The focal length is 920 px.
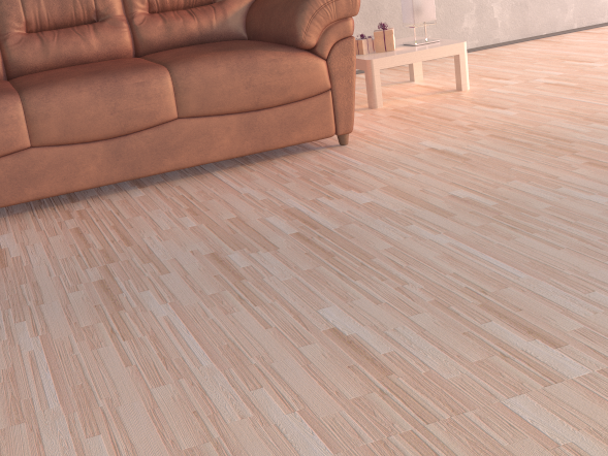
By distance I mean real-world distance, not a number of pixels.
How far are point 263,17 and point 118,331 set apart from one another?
6.93 ft

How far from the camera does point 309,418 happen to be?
1693 mm

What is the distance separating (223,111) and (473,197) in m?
1.12

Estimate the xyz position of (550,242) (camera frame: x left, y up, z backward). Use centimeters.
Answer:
(-64, -4, -241)

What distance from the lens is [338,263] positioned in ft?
8.08

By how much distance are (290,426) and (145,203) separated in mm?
1784

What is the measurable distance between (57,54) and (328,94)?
116 cm

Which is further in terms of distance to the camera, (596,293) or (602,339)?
(596,293)

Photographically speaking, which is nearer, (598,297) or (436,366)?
(436,366)

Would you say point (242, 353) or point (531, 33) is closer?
point (242, 353)

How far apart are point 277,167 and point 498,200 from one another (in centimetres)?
104

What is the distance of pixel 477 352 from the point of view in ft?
6.13

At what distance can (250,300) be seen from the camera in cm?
228

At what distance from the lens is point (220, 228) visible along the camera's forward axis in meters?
2.90

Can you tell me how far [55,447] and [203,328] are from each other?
1.76 ft

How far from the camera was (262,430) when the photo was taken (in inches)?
65.7

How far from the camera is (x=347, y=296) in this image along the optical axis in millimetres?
2231

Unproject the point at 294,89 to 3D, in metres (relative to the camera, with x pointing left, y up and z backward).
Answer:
(0.04, 0.55, -3.60)

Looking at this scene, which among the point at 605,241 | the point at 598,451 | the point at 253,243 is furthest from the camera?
the point at 253,243

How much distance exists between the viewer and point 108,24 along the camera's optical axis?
3.93 meters

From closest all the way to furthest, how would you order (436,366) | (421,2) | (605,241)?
(436,366)
(605,241)
(421,2)

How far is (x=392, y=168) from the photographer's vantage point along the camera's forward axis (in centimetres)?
334

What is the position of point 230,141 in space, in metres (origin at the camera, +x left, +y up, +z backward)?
(0.29, 0.34, -3.58)
